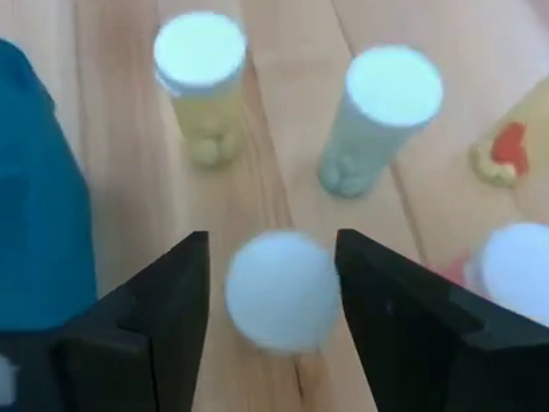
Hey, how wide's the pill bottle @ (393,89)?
Approx. 2.2 cm.
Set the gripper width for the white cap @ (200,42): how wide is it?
Approx. 2.6 cm.
